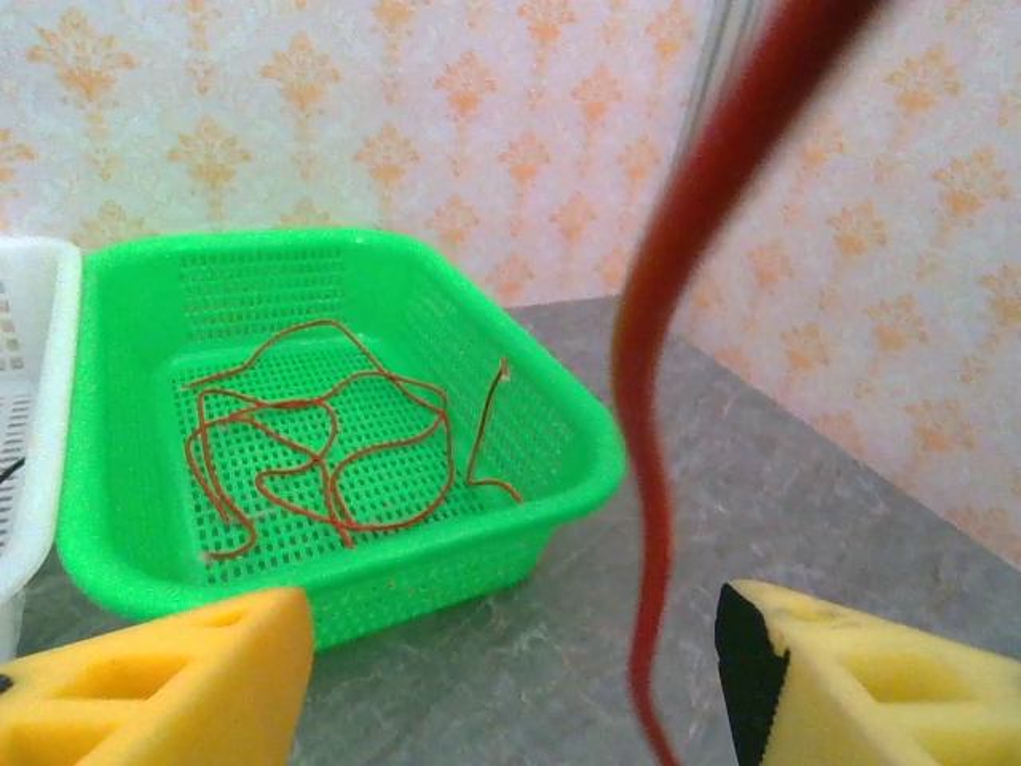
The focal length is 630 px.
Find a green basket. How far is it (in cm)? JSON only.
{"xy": [179, 310], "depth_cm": 49.9}
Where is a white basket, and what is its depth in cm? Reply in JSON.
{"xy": [40, 267], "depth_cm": 43.0}
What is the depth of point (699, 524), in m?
0.438
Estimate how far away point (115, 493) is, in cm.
28.1
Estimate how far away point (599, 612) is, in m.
0.362
